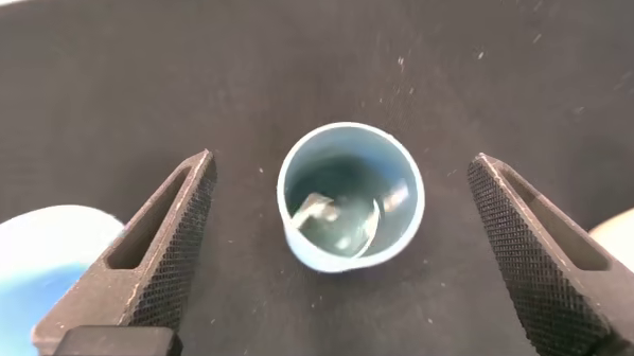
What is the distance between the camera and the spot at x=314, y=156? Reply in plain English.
The camera is separated from the spot at x=314, y=156 by 200 millimetres.
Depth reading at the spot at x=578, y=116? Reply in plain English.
Seen from the camera, the spot at x=578, y=116 lies at a depth of 307 millimetres.
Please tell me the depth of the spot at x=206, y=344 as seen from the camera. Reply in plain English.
From the lens, the spot at x=206, y=344 is about 231 millimetres away.
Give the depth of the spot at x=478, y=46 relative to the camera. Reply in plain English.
The camera is separated from the spot at x=478, y=46 by 322 millimetres.
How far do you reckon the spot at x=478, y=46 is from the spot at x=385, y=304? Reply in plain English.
distance from the spot at x=478, y=46 to the spot at x=385, y=304 is roughly 249 millimetres
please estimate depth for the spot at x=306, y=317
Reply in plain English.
In this image, the depth of the spot at x=306, y=317 is roughly 241 millimetres.
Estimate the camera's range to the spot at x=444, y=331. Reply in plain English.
The scene depth at the spot at x=444, y=331 is 242 millimetres.
